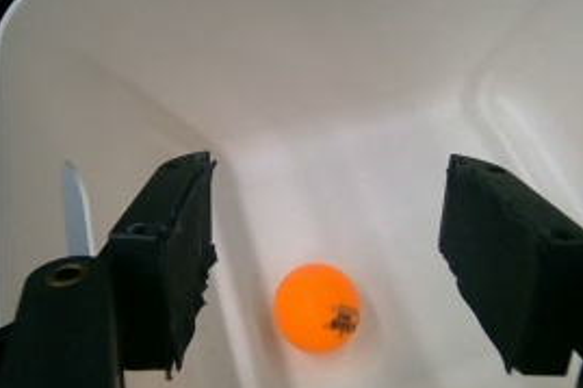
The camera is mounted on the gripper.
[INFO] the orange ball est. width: 1.6 inches
